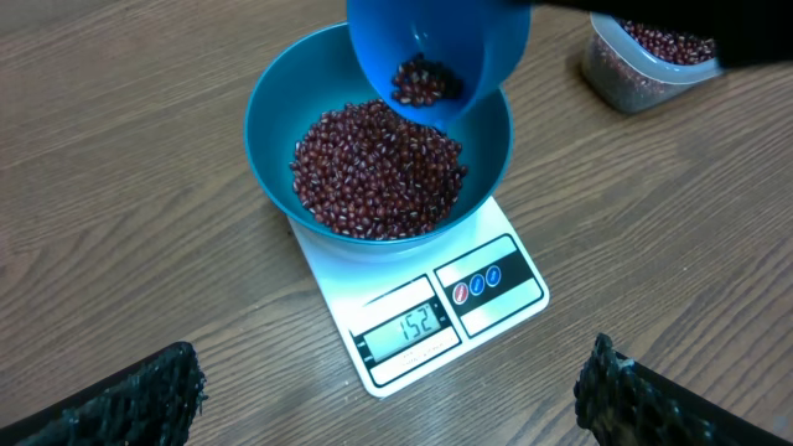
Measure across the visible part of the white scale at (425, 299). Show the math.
Physical span ≈ 14.9 cm
Opposite edges: (331, 311), (511, 226)
Span in the image = √((511 - 331)² + (311 - 226)²) = 199 px
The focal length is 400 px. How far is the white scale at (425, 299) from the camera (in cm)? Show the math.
Depth = focal length · physical span / span in the image = 400 · 14.9 / 199 = 29.9 cm
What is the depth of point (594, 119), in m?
0.38
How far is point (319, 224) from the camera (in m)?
0.28
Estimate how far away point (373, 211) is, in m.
0.28
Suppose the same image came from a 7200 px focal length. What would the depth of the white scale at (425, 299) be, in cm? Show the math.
Depth = focal length · physical span / span in the image = 7200 · 14.9 / 199 = 539.1 cm
